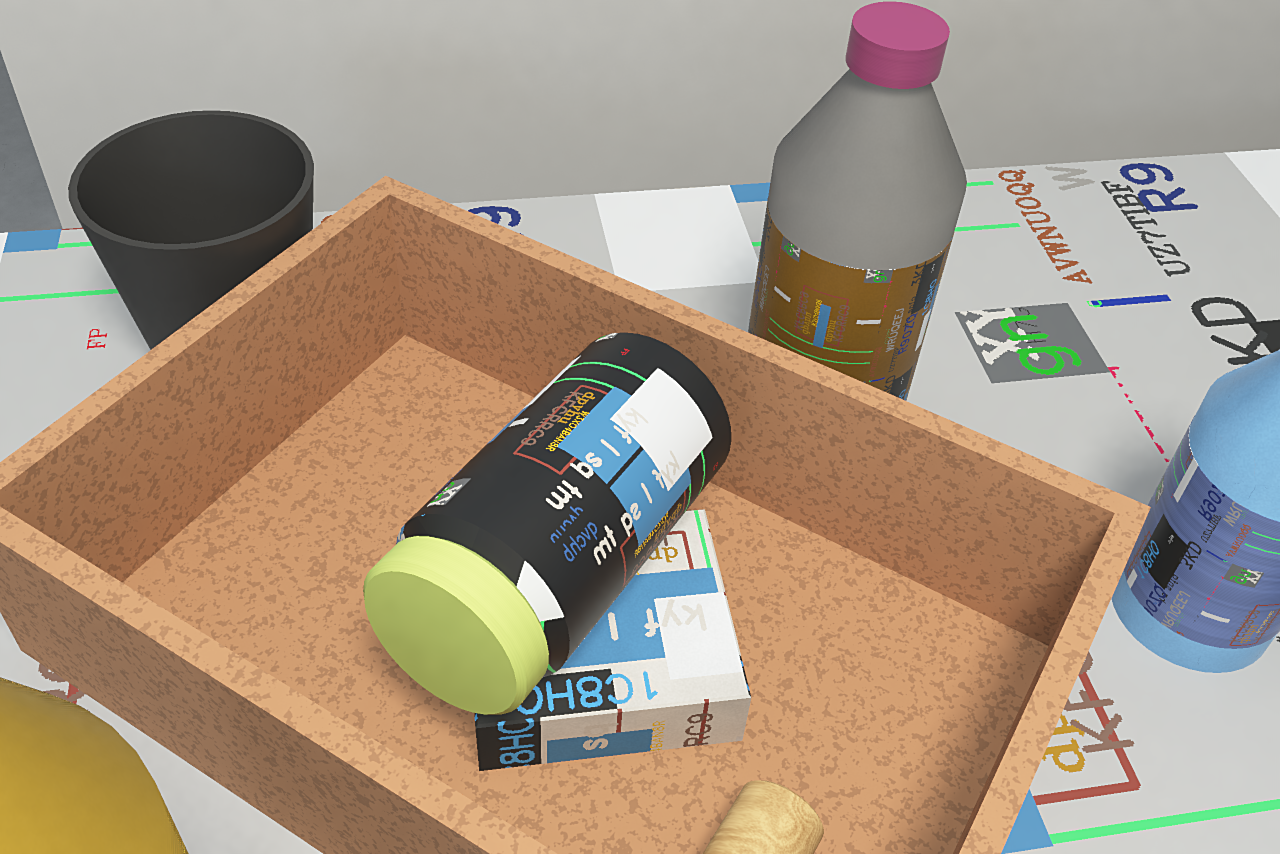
Prompt: how far away is the bottle at pixel [864, 207] from the cup at pixel [191, 202]
Response: roughly 275 millimetres

Prompt: Tell me the distance from the viewpoint to the bottle at pixel [864, 207].
Response: roughly 404 millimetres

Prompt: Say whether the cup at pixel [191, 202] is located less than 1000 millimetres from the camera that shot this.
Response: yes

Prompt: Tell me the distance from the viewpoint to the jar at pixel [548, 523].
Response: roughly 356 millimetres

Prompt: Report the point-to-point distance between the jar at pixel [548, 523] and the point at [832, 367].
Response: roughly 142 millimetres

Prompt: Nearer to camera: the point at [716, 125], or the point at [167, 778]?
Response: the point at [167, 778]

Prompt: How far away does the point at [832, 367] sit from the point where this was shot?
Response: roughly 451 millimetres

